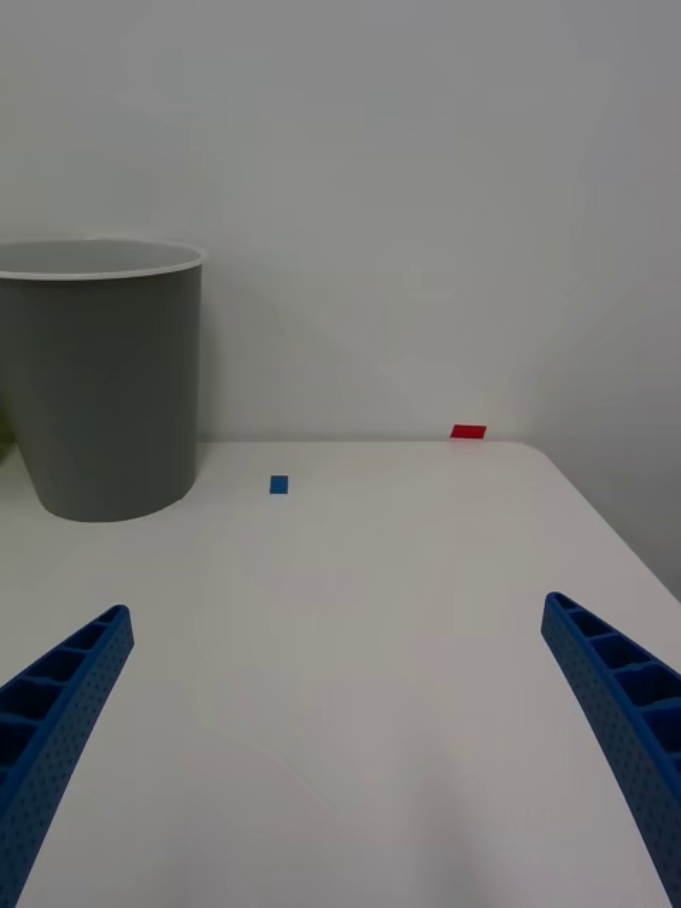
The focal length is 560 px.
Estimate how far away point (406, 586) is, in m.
0.47
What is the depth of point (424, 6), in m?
0.50
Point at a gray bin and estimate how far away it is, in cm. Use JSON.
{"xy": [104, 380], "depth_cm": 45.1}
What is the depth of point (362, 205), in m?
0.57
